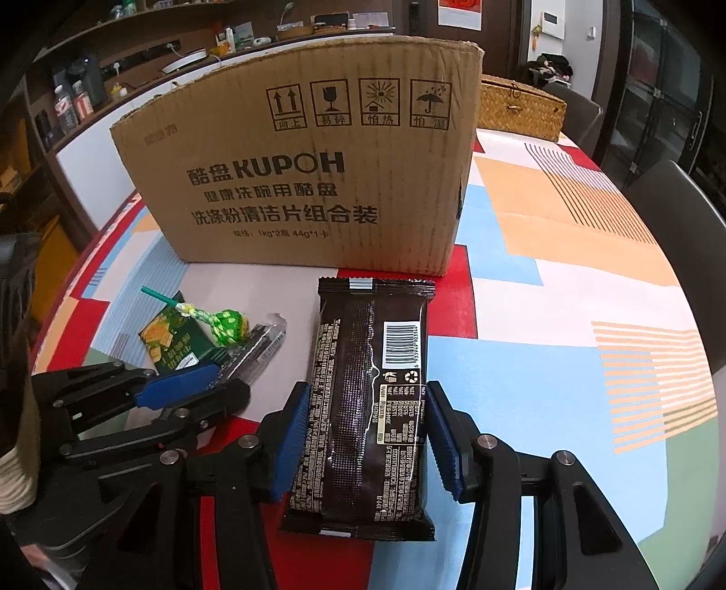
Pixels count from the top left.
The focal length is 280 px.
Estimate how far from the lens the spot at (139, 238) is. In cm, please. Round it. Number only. 26
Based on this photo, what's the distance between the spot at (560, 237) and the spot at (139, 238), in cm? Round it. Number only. 48
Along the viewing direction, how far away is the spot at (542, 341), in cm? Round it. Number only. 16
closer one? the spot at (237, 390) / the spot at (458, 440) spot at (458, 440)
